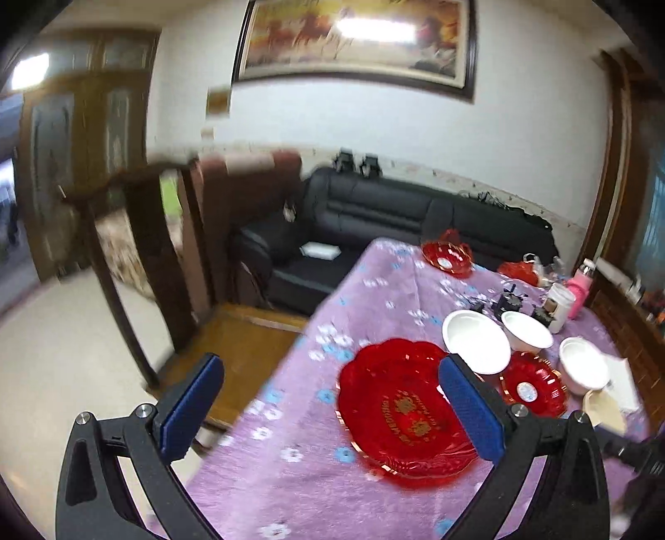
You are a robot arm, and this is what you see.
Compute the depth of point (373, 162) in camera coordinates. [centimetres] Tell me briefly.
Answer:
It's roughly 157 centimeters from the lens.
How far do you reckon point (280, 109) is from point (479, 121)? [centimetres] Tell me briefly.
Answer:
Just about 148 centimeters.
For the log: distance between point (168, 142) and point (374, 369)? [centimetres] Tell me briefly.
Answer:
Straight line: 307 centimeters.
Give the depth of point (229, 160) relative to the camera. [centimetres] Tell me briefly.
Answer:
Close to 110 centimeters.
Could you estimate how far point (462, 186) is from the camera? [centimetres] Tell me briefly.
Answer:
Looks like 153 centimeters.
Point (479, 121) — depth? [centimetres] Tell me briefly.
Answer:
Its depth is about 128 centimeters.
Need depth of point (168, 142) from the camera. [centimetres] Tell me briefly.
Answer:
210 centimeters, roughly.
